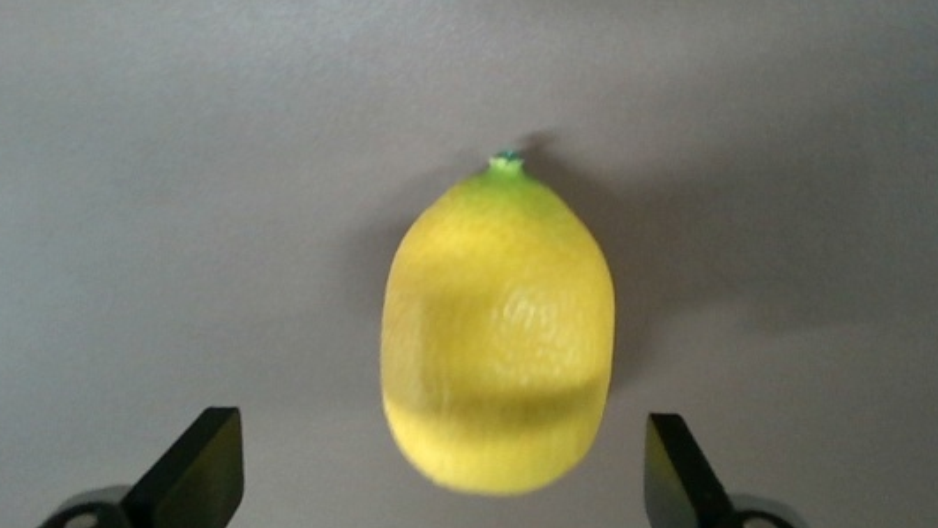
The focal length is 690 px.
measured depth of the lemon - 16.3 centimeters
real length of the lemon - 8.8 centimeters
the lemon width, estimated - 6.0 centimeters
